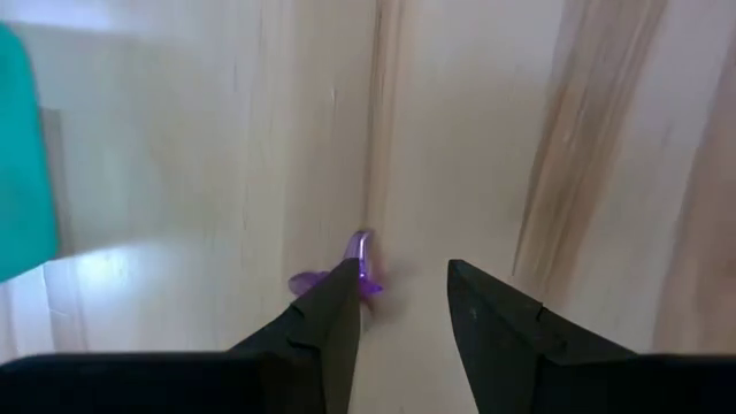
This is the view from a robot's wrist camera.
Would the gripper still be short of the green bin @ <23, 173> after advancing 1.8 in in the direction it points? yes
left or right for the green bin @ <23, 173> Going by the photo, left.
